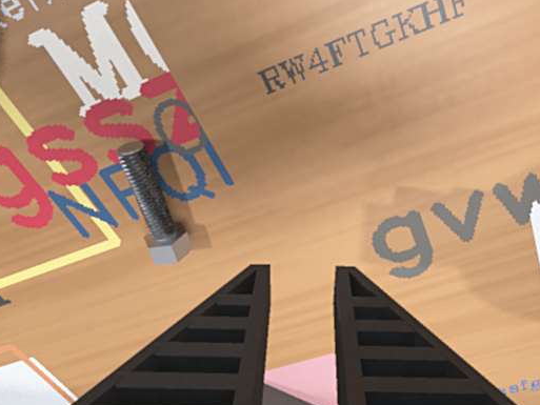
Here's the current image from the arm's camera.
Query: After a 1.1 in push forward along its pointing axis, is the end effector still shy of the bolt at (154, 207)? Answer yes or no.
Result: Yes
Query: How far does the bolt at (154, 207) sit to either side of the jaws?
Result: Left 4.5 cm
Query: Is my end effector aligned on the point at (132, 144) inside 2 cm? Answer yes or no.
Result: No
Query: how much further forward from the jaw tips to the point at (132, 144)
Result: 4.9 cm
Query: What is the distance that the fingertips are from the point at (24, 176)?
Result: 10.2 cm
